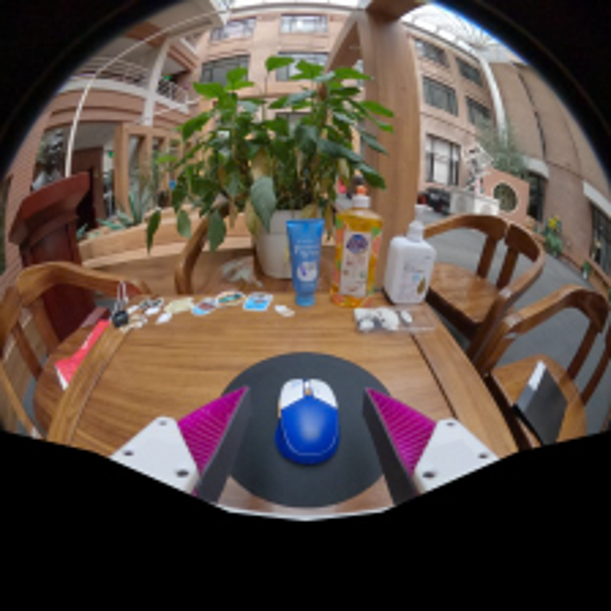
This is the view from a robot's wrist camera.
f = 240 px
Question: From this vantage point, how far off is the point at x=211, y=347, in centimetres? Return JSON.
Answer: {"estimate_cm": 34.1}

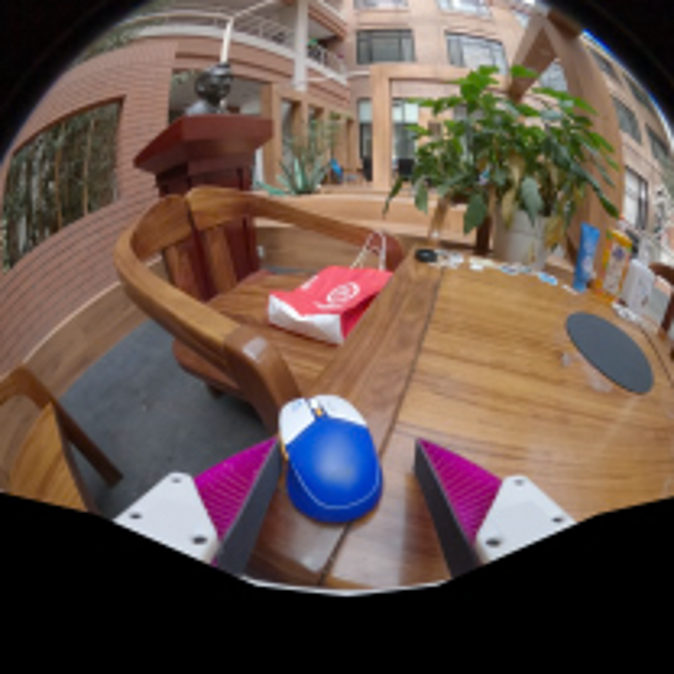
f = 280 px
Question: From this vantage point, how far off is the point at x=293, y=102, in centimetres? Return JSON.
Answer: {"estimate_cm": 454.8}

